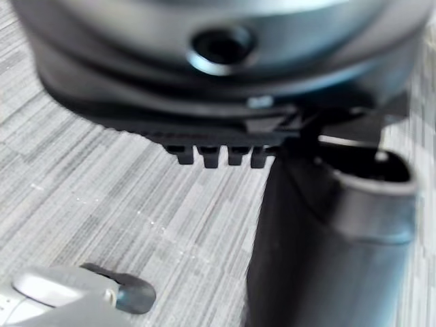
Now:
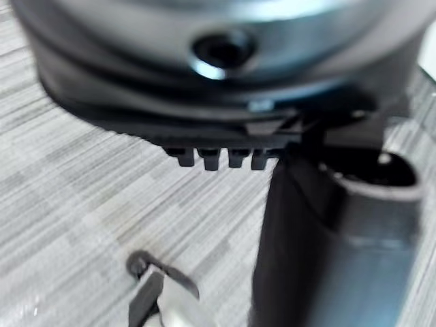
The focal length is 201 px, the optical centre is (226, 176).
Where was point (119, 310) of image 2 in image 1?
[218, 296]
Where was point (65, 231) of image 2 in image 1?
[152, 250]
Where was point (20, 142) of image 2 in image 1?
[79, 189]
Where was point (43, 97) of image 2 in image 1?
[79, 140]
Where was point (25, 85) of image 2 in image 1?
[56, 134]
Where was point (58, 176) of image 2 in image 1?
[126, 207]
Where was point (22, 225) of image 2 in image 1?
[114, 258]
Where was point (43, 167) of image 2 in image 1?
[110, 204]
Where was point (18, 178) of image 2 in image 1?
[92, 221]
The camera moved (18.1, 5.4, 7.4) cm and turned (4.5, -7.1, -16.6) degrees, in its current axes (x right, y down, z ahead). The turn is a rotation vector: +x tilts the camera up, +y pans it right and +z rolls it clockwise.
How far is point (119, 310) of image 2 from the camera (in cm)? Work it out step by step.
In image 1: (218, 296)
Lens distortion: small
Without the rotation = (218, 296) rotated by (-4.5, 7.1, 16.6) degrees = (205, 313)
Shift in x = 205 − 119 = 86 px
Pixels from centre = 205 − 226 = -21 px
Depth = (focal length × move right − pixels from centre × move ahead) ÷ shift = (201 × 18.1 − (-21) × 7.4) ÷ 86 = (3638.1 − (-155.4)) ÷ 86 = 3793.5 ÷ 86 = 44.1 cm
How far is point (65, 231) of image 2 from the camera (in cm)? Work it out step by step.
In image 1: (152, 250)
Lens distortion: small
Without the rotation = (152, 250) rotated by (-4.5, 7.1, 16.6) degrees = (158, 244)
Shift in x = 158 − 65 = 93 px
Pixels from centre = 158 − 226 = -68 px
Depth = (focal length × move right − pixels from centre × move ahead) ÷ shift = (201 × 18.1 − (-68) × 7.4) ÷ 93 = (3638.1 − (-503.2)) ÷ 93 = 4141.3 ÷ 93 = 44.5 cm
